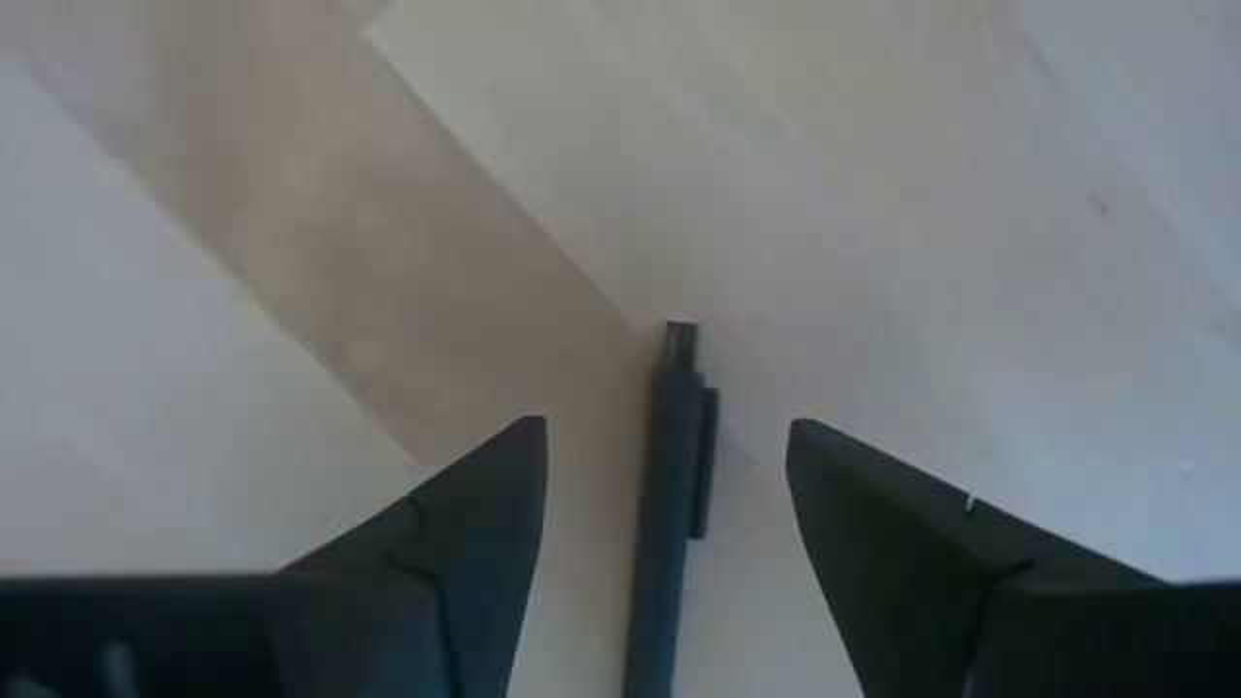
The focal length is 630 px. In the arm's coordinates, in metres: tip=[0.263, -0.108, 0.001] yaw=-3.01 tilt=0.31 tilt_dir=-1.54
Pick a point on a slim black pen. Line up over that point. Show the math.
Slim black pen: pixel (668, 524)
Going straight down, the gripper lands at: (672, 442)
Error right in the picture ≈ 0.000 m
Error up in the picture ≈ -0.016 m
Picture right, in the arm's axes = (cos(yaw), sin(yaw)) = (cos(-3.01), sin(-3.01)) = (-0.991, -0.131)
Picture up, in the arm's axes = (-sin(yaw), cos(yaw)) = (0.131, -0.991)
Move = error right * picture right + error up * picture up = 0.000 * (-0.991, -0.131) + (-0.016) * (0.131, -0.991) = (-0.002, 0.016) m
New position = tip + move = (0.263, -0.108) + (-0.002, 0.016) = (0.261, -0.092) m
Length of the move = sqrt((-0.002)^2 + 0.016^2) = 0.016 m
Lined up before the move (within 0.02 m)? 0.016 < 0.02, so yes
